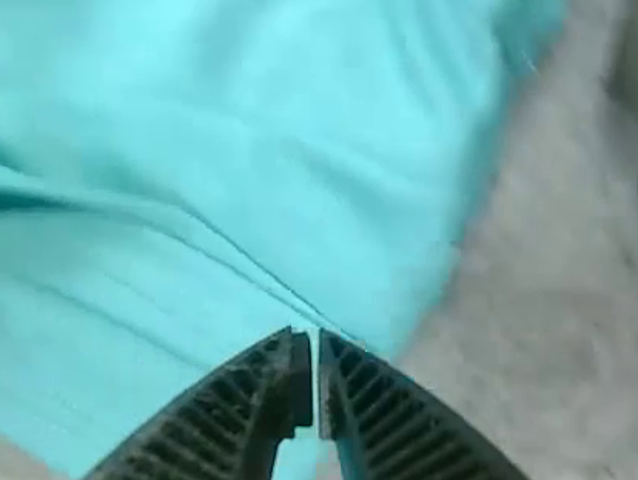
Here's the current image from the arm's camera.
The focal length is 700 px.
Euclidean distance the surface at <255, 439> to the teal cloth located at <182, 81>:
3.9 inches.
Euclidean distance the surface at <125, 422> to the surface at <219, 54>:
3.7 inches.
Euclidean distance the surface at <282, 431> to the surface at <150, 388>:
2.9 inches.
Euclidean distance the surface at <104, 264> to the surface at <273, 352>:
2.8 inches.
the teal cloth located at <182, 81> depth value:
6.8 inches.
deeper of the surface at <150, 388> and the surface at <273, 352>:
The surface at <150, 388>.
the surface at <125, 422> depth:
7.1 inches.
